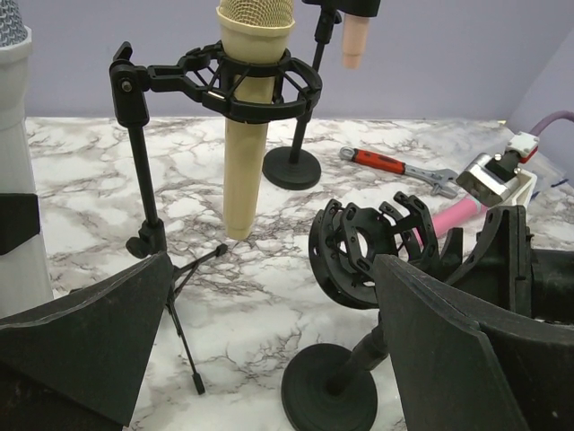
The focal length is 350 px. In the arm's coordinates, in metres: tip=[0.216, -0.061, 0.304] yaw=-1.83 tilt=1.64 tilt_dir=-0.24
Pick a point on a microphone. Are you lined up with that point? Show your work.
Microphone: at (256, 27)
Spot straight below the gripper: below the picture
Error right in the picture ≈ -0.021 m
Error up in the picture ≈ 0.134 m
Picture right, in the arm's axes = (cos(yaw), sin(yaw)) = (cos(-1.83), sin(-1.83)) = (-0.256, -0.967)
Picture up, in the arm's axes = (-sin(yaw), cos(yaw)) = (0.967, -0.256)
Move = error right * picture right + error up * picture up = -0.021 * (-0.256, -0.967) + 0.134 * (0.967, -0.256) = (0.135, -0.014) m
Target = tip + move = (0.216, -0.061) + (0.135, -0.014) = (0.351, -0.075) m
Distance to move = sqrt(0.135^2 + (-0.014)^2) = 0.136 m
Lined up (within 0.02 m)? 0.136 >= 0.02, so no
